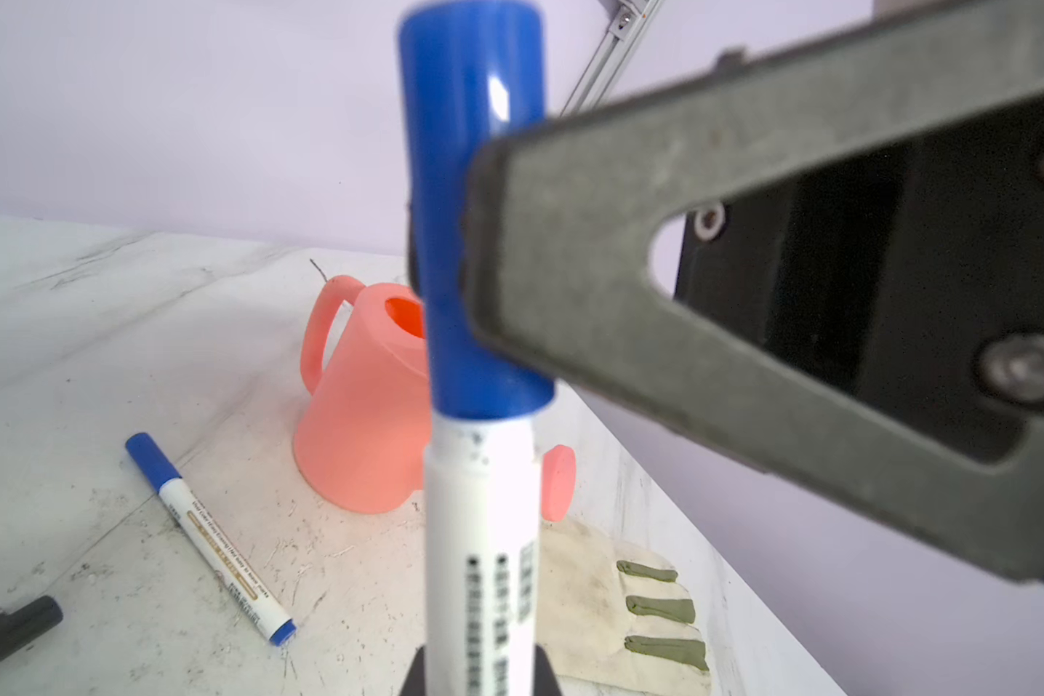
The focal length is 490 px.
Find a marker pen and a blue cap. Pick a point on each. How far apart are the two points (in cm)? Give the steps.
Marker pen: at (469, 41), depth ≈ 4.0 cm
Blue cap: at (144, 450), depth ≈ 27.5 cm
Gap across the image ≈ 19.6 cm
Depth gap = 27.5 - 4.0 = 23.5 cm
Distance = √(gap across the image² + depth gap²) = √(19.6² + 23.5²) = 30.6 cm
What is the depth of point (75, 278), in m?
0.34
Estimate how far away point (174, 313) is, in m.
0.37
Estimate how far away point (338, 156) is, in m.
0.49
